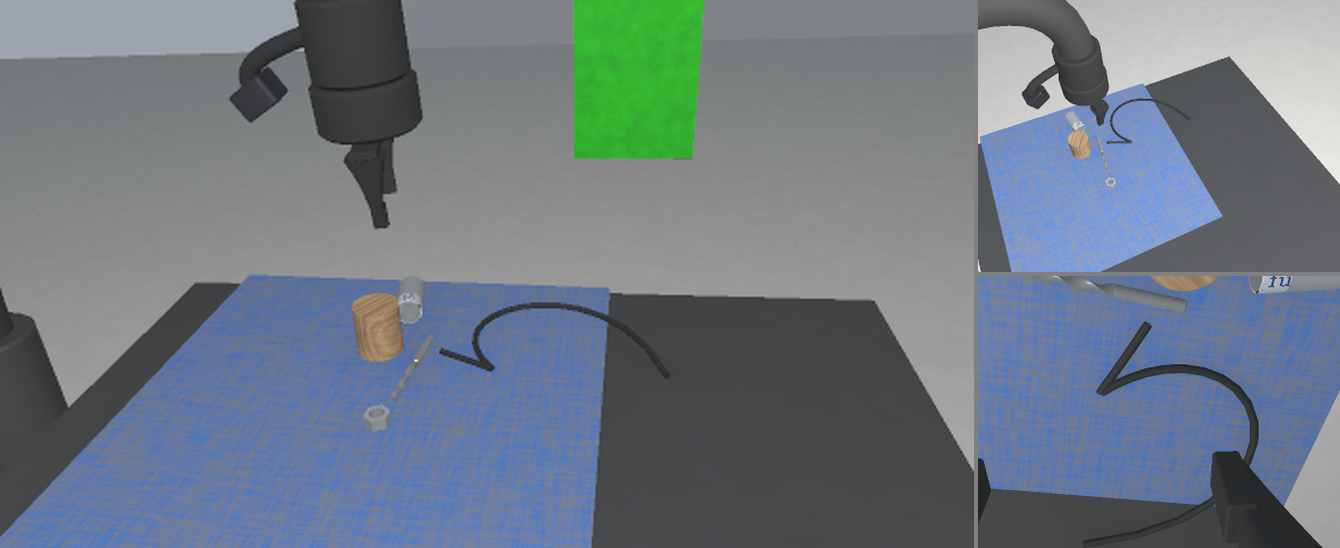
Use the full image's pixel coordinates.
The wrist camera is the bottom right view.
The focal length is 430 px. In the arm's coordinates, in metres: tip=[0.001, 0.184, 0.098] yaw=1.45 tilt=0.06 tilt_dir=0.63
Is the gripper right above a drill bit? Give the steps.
Drill bit: at (1108, 289)
Going straight down, the gripper lands at: (1102, 276)
Offset right in the image ≈ 0.003 m
Offset up in the image ≈ -0.006 m
Image right, in the arm's axes = (cos(yaw), sin(yaw)) = (cos(1.45), sin(1.45)) = (0.121, 0.993)
Image up, in the arm's axes = (-sin(yaw), cos(yaw)) = (-0.993, 0.121)
Move = offset right · image right + offset up · image up = 0.003 · (0.121, 0.993) + (-0.006) · (-0.993, 0.121) = (0.006, 0.002) m
New position = tip + move = (0.001, 0.184) + (0.006, 0.002) = (0.007, 0.186) m
Distance to move = √(0.006² + 0.002²) = 0.006 m
Lined up (within 0.02 m)? 0.006 < 0.02, so yes
